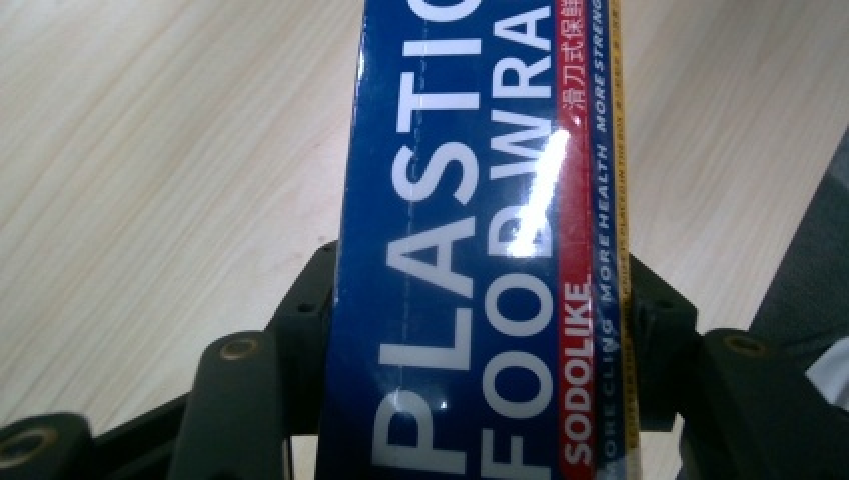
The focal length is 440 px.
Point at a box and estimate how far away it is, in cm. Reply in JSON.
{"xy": [481, 383], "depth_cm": 6.9}
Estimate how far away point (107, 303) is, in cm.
21.8
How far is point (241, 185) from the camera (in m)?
0.23
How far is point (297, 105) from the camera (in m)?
0.24
